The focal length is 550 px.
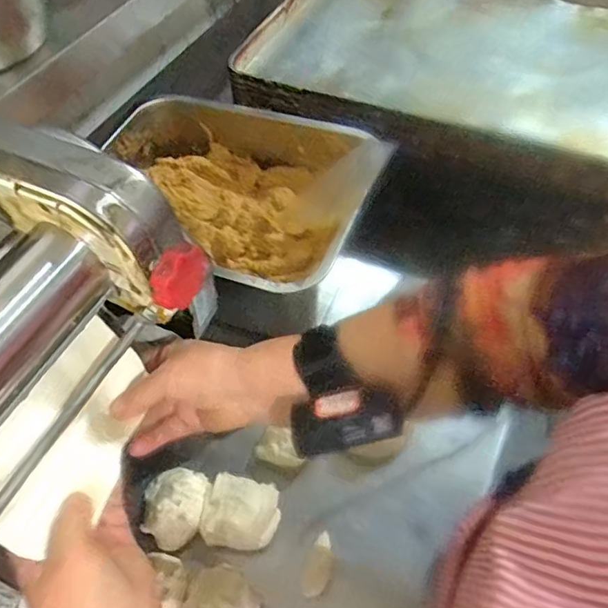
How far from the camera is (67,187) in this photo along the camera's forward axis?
0.34 meters

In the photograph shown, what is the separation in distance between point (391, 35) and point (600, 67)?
29.8 cm

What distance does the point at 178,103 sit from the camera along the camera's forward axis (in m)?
0.73

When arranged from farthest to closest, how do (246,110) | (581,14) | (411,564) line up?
(581,14) → (246,110) → (411,564)

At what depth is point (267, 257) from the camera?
603 mm

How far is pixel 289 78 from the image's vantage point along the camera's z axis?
31.60 inches

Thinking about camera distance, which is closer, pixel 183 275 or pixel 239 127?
pixel 183 275

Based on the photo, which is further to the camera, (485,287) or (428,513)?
(428,513)

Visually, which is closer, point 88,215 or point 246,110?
point 88,215

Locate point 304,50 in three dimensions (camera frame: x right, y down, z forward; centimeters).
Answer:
(0.1, -38.8, 82.6)

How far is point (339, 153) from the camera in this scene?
706 mm

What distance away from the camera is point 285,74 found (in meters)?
0.80

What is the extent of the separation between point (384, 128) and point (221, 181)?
0.23 meters

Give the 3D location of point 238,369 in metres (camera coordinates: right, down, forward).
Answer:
(-0.048, 0.047, 0.407)

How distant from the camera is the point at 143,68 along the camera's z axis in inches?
45.11

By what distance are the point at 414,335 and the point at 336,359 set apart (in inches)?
2.26

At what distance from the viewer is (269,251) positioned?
0.60 meters

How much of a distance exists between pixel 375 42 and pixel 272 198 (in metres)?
0.32

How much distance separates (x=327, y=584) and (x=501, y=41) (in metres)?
0.74

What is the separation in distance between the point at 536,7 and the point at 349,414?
0.82 metres

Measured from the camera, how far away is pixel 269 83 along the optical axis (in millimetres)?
733

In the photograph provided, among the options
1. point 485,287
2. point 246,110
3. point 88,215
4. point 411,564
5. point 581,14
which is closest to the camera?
point 88,215

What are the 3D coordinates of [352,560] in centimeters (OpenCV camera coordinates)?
(4.7, 25.2, 56.0)
